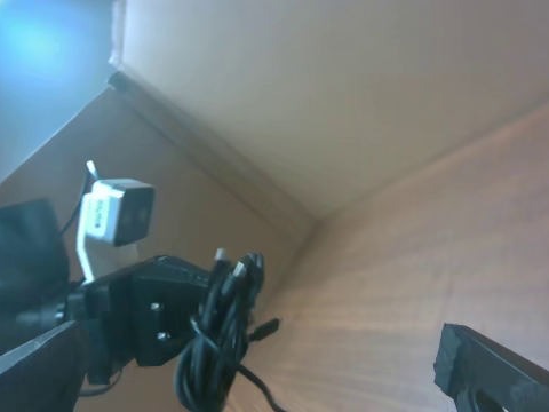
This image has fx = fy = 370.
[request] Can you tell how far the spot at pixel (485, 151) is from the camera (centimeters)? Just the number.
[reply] 60.1
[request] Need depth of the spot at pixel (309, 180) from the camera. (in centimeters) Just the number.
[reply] 104.1
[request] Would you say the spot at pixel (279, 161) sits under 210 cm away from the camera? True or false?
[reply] True
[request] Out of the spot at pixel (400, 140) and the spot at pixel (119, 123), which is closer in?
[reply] spot at pixel (400, 140)
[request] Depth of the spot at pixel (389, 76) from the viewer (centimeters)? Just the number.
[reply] 66.5
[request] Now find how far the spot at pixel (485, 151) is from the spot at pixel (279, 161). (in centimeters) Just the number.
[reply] 55.9
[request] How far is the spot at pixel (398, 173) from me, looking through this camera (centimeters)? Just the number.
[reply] 82.8
